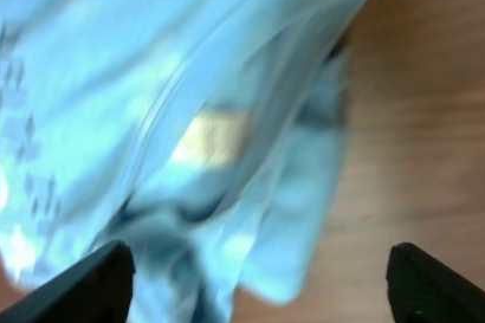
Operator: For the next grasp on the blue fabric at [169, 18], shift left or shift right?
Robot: left
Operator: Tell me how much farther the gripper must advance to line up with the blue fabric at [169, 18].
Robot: 5.0 in
